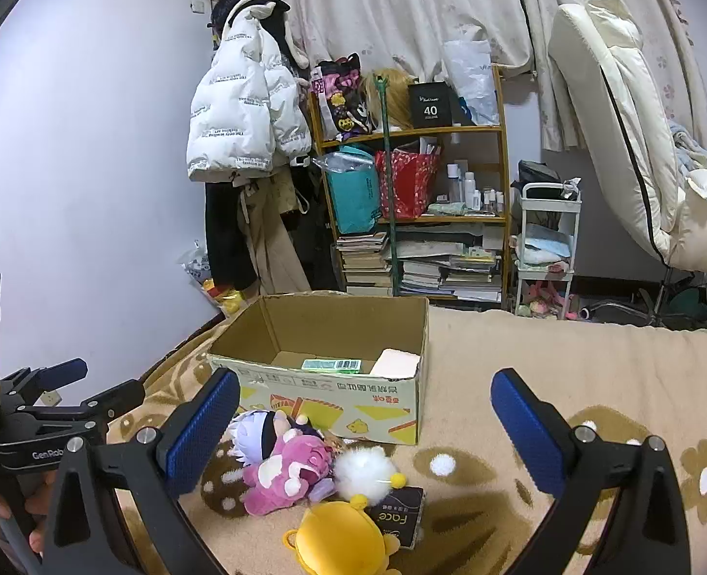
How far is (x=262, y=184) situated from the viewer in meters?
1.09

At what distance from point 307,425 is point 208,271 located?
1047 millimetres

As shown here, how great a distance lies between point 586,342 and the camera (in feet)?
1.22

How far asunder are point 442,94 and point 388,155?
29.7 centimetres

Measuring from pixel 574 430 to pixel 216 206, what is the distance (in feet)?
3.97

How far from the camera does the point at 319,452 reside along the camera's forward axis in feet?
0.83

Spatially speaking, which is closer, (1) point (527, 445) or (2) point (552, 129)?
(1) point (527, 445)

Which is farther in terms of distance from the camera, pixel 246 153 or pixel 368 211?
pixel 368 211

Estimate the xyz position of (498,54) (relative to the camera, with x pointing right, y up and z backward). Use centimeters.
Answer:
(52.8, 86.9, -76.5)

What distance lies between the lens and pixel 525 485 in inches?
8.64

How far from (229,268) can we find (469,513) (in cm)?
115.1

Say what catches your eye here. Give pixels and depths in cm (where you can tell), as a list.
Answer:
- pink plush (289,467): 24.0 cm
- pale block (395,363): 34.3 cm
- white fluffy plush (365,470): 24.2 cm
- yellow plush (343,550)
- open cardboard box (328,394): 28.3 cm
- green packet (332,364): 36.0 cm

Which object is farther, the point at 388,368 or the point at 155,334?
the point at 155,334

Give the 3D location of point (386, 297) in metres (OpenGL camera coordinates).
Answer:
(0.041, -0.013, -0.380)

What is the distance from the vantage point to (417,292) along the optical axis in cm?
119.2

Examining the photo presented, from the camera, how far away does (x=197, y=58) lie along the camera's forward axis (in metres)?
1.01

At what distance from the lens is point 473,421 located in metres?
0.31

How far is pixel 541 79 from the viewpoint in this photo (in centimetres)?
75.5
